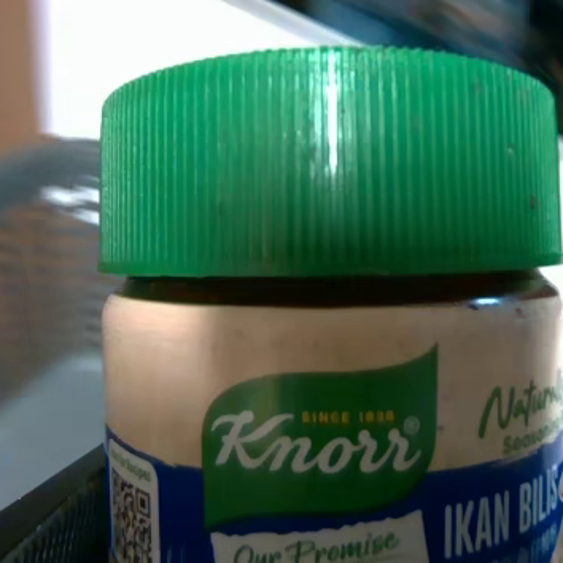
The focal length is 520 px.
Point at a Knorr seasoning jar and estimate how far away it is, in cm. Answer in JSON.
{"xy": [331, 190], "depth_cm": 5.9}
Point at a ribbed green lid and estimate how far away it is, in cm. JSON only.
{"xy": [314, 163], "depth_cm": 5.9}
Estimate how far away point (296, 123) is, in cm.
5.9
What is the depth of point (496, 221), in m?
0.064
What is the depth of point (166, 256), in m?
0.064
